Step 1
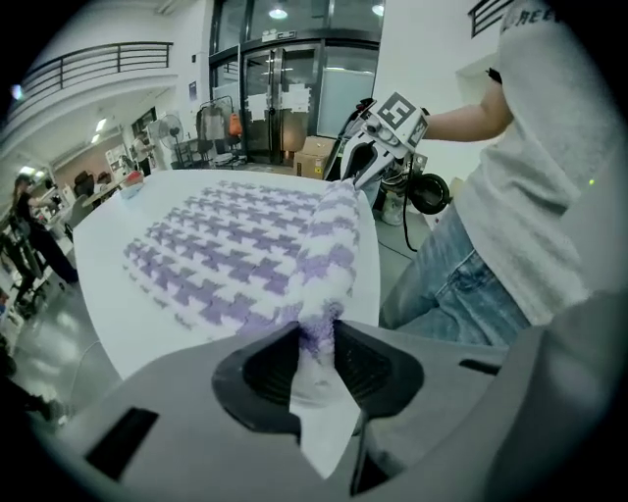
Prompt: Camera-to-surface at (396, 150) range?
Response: 220mm

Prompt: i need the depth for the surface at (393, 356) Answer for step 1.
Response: 49mm

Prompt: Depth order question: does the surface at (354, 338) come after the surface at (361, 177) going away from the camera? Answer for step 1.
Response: no

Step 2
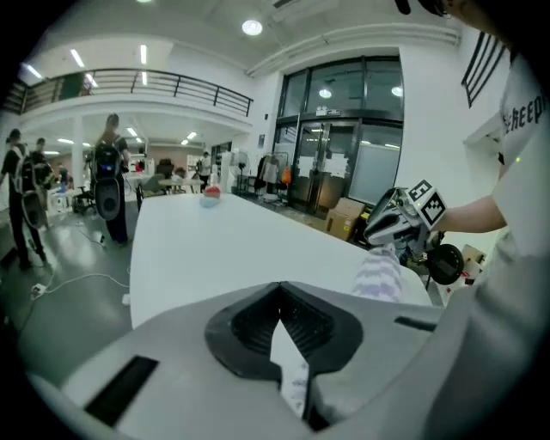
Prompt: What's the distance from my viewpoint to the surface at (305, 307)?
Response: 75mm

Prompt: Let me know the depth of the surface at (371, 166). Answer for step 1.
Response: 255mm

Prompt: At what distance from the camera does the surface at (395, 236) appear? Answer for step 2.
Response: 237mm

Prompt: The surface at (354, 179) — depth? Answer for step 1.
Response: 280mm

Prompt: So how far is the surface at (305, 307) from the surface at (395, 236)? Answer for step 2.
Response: 300mm

